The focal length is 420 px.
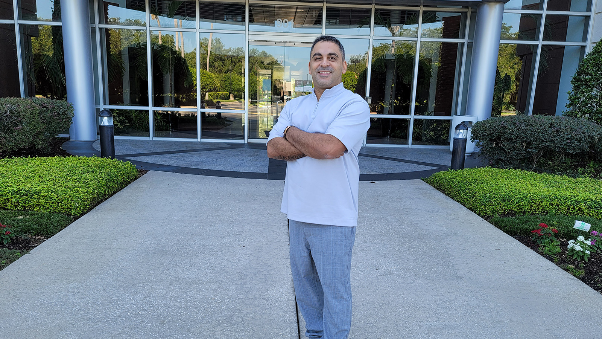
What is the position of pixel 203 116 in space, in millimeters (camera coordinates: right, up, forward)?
(-2709, 1467, 11711)

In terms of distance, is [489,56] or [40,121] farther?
[489,56]

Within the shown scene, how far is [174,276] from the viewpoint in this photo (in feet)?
10.7

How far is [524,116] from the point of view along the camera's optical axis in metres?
7.06

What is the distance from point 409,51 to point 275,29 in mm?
3659

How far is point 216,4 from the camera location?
11.3 metres

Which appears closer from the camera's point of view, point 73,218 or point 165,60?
point 73,218

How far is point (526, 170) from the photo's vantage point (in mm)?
7191

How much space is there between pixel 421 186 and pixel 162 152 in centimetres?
572

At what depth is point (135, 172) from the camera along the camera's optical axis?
6.61m

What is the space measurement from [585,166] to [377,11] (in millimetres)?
6407

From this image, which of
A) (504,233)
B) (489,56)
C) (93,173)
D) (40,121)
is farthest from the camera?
(489,56)

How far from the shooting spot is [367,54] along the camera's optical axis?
11352 millimetres

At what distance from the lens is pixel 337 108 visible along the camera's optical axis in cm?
213

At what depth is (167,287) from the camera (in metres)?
3.07

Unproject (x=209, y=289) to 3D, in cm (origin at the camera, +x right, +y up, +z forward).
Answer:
(-66, -87, 306)

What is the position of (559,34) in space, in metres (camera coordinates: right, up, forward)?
(6.88, 3.60, 11.22)

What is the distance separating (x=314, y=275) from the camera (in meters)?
2.31

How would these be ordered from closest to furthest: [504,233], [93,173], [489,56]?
1. [504,233]
2. [93,173]
3. [489,56]

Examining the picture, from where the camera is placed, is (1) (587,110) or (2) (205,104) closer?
(1) (587,110)

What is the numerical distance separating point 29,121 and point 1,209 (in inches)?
116

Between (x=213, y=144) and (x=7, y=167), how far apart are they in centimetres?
575

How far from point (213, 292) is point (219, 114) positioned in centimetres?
915
